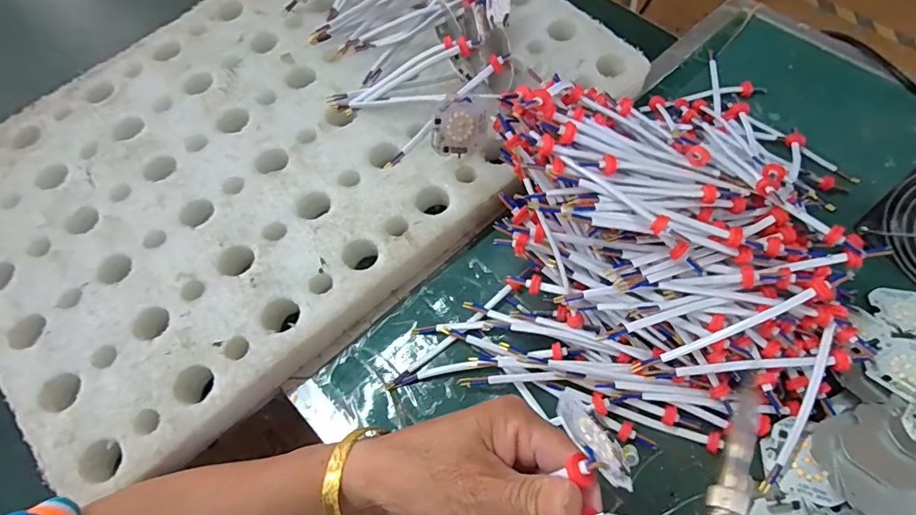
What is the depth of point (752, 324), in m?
0.29
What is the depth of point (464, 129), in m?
0.37
